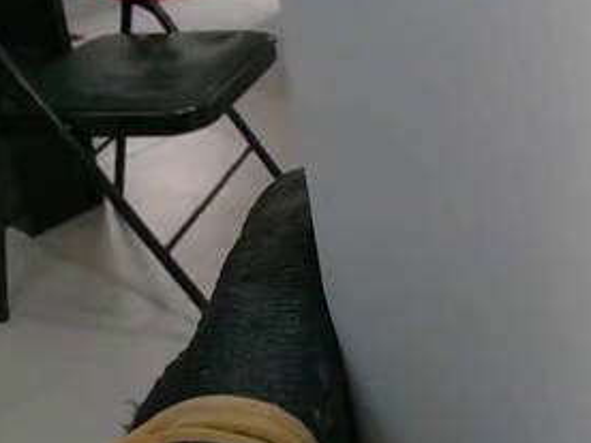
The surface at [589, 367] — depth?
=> 2.3 inches
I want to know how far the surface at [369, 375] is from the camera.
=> 2.7 inches
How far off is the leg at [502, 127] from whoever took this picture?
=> 2.1 inches
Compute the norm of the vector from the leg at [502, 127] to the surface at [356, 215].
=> 0.5 inches
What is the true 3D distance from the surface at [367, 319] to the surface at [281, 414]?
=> 0.4 inches
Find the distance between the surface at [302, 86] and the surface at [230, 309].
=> 0.8 inches
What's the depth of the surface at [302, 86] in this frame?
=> 2.5 inches
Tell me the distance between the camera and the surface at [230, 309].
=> 2.8 inches
